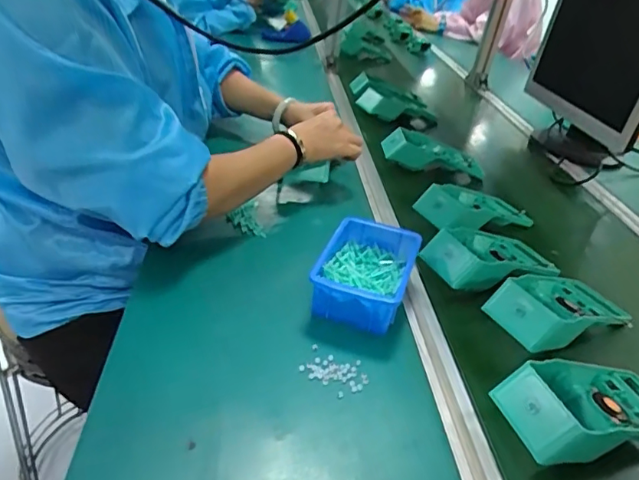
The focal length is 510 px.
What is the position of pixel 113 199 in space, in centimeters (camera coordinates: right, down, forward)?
(-22.3, -4.4, 55.7)

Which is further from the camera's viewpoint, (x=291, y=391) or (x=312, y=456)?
(x=291, y=391)

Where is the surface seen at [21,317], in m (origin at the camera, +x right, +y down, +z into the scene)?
(-0.414, 0.108, 0.714)

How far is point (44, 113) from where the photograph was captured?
53.5 cm

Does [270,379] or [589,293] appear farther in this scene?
[589,293]

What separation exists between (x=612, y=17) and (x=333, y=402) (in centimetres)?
116.4

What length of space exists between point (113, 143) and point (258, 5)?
1299 mm

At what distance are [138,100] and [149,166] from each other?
0.09 metres

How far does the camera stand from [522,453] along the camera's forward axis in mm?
481

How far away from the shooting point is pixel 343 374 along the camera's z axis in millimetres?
491

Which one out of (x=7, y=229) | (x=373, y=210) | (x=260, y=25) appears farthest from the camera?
(x=260, y=25)

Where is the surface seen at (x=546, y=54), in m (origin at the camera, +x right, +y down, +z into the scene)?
(0.534, -0.435, 1.210)

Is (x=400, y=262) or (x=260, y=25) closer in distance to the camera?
(x=400, y=262)

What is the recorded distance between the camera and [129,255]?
69.0cm

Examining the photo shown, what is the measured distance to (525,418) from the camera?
440mm

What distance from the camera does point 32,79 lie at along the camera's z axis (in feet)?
1.63

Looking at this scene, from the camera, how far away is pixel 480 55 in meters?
1.47

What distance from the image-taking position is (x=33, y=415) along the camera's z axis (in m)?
1.15

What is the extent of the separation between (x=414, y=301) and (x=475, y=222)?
220mm

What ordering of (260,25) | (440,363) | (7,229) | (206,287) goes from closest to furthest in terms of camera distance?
(440,363) → (206,287) → (7,229) → (260,25)

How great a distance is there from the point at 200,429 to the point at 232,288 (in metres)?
0.20

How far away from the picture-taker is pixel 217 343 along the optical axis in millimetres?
528

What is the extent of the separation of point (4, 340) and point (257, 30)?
4.506 ft
